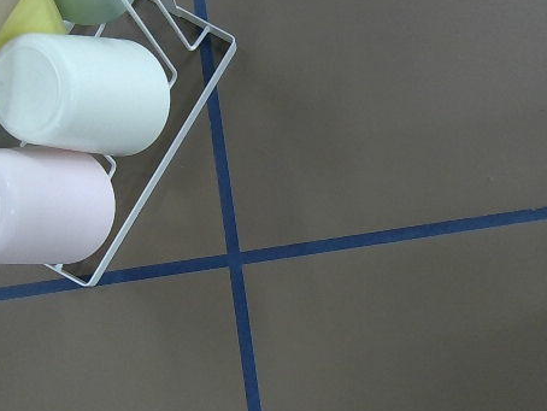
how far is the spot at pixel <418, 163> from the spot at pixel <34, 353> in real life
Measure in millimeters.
329 mm

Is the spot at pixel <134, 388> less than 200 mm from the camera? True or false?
false

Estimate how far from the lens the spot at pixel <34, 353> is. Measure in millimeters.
423 mm

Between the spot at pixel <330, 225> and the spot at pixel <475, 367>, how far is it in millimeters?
149 mm

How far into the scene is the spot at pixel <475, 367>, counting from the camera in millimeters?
411 mm

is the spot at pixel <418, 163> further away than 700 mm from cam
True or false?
false

